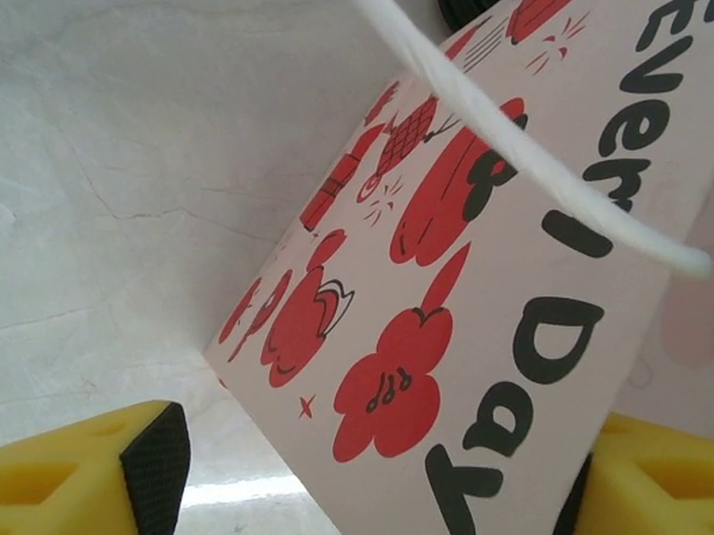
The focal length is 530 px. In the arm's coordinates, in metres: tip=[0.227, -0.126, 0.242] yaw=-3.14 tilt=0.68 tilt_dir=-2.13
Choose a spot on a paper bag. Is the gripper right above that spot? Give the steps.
Paper bag: at (371, 352)
Going straight down, the gripper lands at: (190, 330)
Gap right in the image ~ 0.013 m
Gap up in the image ~ 0.010 m (measured in the arm's xy plane; from this camera angle, the point appears below the landing spot)
Image right, in the arm's axes = (cos(yaw), sin(yaw)) = (cos(-3.14), sin(-3.14)) = (-1.000, -0.002)
Image up, in the arm's axes = (-sin(yaw), cos(yaw)) = (0.002, -1.000)
Move = gap right * image right + gap up * image up = 0.013 * (-1.000, -0.002) + 0.010 * (0.002, -1.000) = (-0.013, -0.010) m
Goal = tip + move = (0.227, -0.126) + (-0.013, -0.010) = (0.214, -0.136) m
Length of the move = sqrt((-0.013)**2 + (-0.010)**2) = 0.016 m
Lined up (within 0.02 m)? 0.016 < 0.02, so yes
